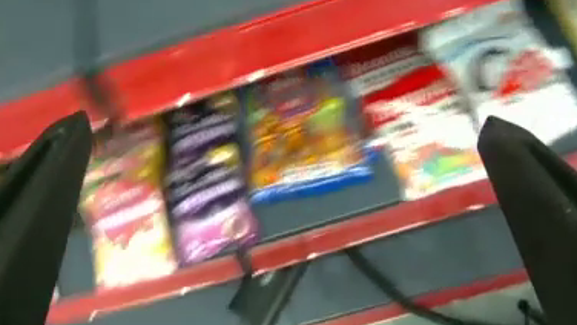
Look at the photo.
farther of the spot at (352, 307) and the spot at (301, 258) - The spot at (352, 307).
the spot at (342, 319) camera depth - 103.3 cm.
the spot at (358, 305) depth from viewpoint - 103.1 cm.
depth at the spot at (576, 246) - 8.9 cm.
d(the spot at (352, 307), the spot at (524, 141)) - 97.0 cm.
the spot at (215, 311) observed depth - 104.7 cm.
